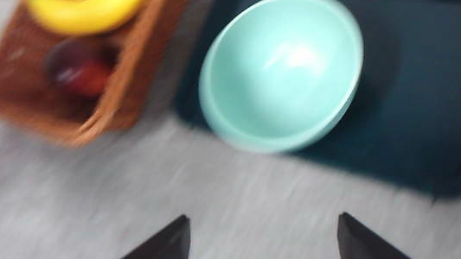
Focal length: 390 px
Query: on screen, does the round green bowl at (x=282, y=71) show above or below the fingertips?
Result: above
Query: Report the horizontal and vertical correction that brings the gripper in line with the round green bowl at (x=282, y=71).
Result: right by 1.7 cm, up by 0.0 cm
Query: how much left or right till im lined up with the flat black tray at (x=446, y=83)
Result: right by 13.6 cm
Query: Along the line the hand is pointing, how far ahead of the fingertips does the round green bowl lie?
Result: about 23.2 cm
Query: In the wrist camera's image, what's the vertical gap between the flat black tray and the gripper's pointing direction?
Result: up by 0.2 cm
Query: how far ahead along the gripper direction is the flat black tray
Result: about 17.9 cm
